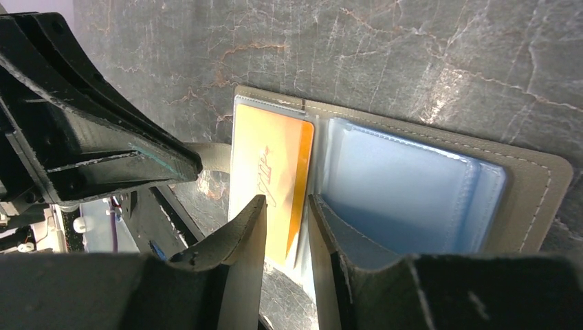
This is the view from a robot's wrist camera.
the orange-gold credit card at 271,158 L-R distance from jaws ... 0.9 centimetres to the left
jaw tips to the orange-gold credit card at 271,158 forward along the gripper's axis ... 2.5 centimetres
